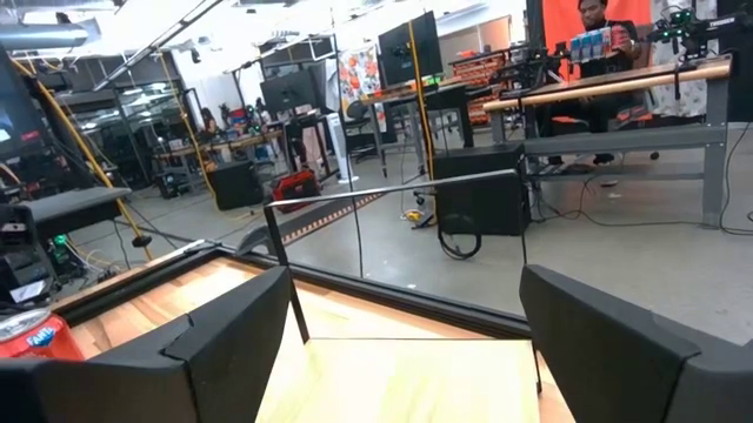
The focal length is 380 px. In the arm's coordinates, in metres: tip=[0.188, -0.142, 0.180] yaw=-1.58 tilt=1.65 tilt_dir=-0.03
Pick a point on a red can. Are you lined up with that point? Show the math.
Red can: at (35, 333)
Going straight down, the gripper lands: below the picture
Error right in the picture: about -0.336 m
Error up in the picture: about 0.192 m
Picture right, in the arm's axes = (cos(yaw), sin(yaw)) = (cos(-1.58), sin(-1.58)) = (-0.009, -1.000)
Picture up, in the arm's axes = (-sin(yaw), cos(yaw)) = (1.000, -0.009)
Move = error right * picture right + error up * picture up = -0.336 * (-0.009, -1.000) + 0.192 * (1.000, -0.009) = (0.195, 0.334) m
Target = tip + move = (0.188, -0.142) + (0.195, 0.334) = (0.383, 0.192) m
Distance to move = sqrt(0.195^2 + 0.334^2) = 0.387 m
Lined up (within 0.02 m)? 0.387 >= 0.02, so no
